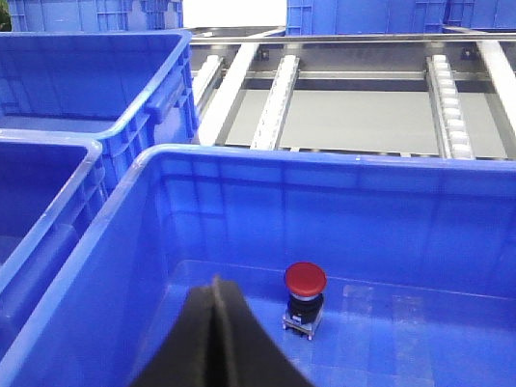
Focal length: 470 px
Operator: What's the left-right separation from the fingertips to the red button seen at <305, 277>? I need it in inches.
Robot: right: 3.5
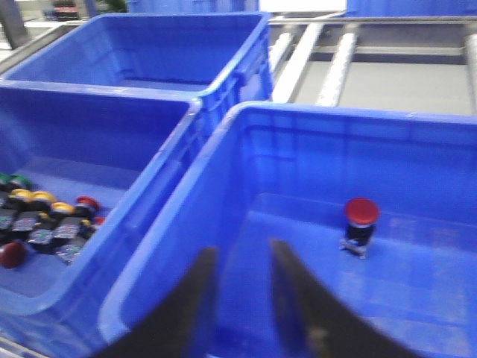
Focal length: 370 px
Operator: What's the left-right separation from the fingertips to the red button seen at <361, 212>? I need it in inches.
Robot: right: 5.6
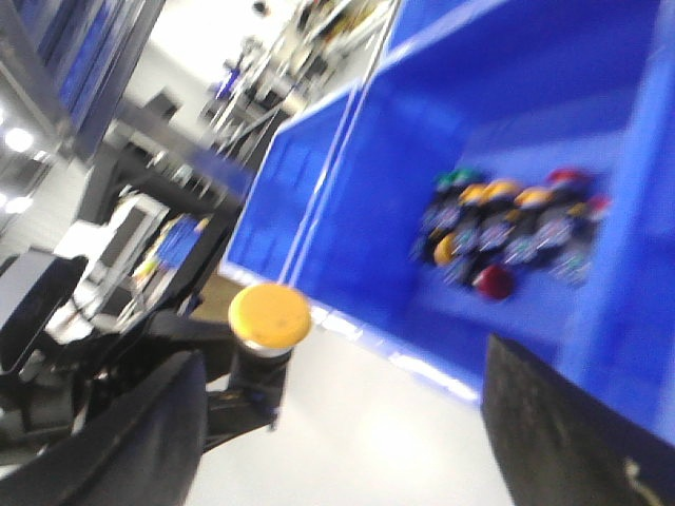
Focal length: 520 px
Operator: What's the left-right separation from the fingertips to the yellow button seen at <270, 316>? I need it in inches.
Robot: left: 1.3
